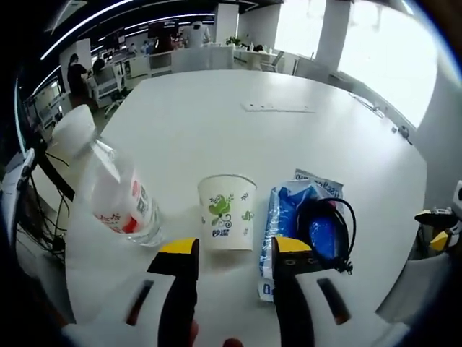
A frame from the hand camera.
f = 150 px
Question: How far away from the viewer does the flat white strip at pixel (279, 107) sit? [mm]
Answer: From the viewpoint of this photo, the flat white strip at pixel (279, 107) is 461 millimeters away.

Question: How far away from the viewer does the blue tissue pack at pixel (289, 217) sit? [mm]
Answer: From the viewpoint of this photo, the blue tissue pack at pixel (289, 217) is 183 millimeters away.

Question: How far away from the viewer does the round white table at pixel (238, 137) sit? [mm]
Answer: From the viewpoint of this photo, the round white table at pixel (238, 137) is 325 millimeters away.

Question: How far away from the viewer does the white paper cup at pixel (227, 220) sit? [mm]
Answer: From the viewpoint of this photo, the white paper cup at pixel (227, 220) is 143 millimeters away.

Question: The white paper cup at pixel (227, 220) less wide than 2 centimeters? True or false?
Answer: False.

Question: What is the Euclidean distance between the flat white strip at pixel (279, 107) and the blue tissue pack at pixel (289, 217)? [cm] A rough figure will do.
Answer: As the crow flies, the flat white strip at pixel (279, 107) to the blue tissue pack at pixel (289, 217) is 40 centimeters.

